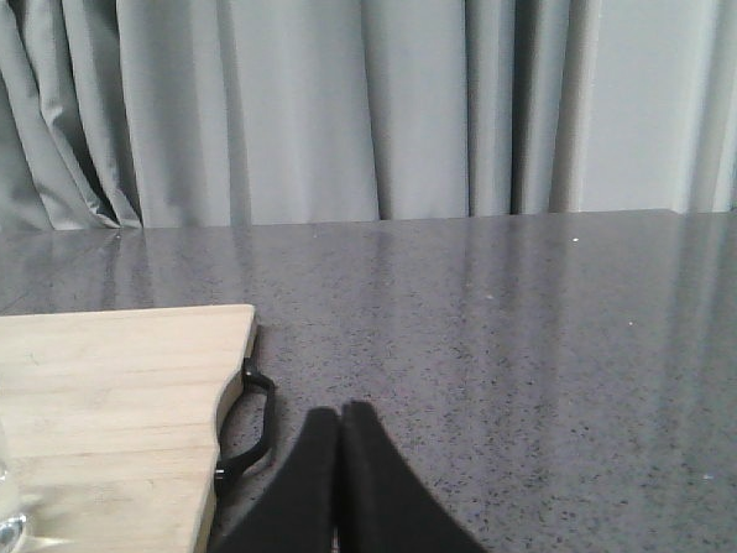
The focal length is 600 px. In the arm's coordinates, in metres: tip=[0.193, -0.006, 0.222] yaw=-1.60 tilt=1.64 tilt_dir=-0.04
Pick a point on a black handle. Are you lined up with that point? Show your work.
Black handle: at (230, 469)
Spot straight below the gripper: below the picture
Error right in the picture: about -0.058 m
Error up in the picture: about 0.127 m
Picture right, in the arm's axes = (cos(yaw), sin(yaw)) = (cos(-1.60), sin(-1.60)) = (-0.029, -1.000)
Picture up, in the arm's axes = (-sin(yaw), cos(yaw)) = (1.000, -0.029)
Move = error right * picture right + error up * picture up = -0.058 * (-0.029, -1.000) + 0.127 * (1.000, -0.029) = (0.129, 0.054) m
Goal = tip + move = (0.193, -0.006) + (0.129, 0.054) = (0.322, 0.048) m
Distance to move = sqrt(0.129^2 + 0.054^2) = 0.140 m
Lined up (within 0.02 m)? 0.140 >= 0.02, so no
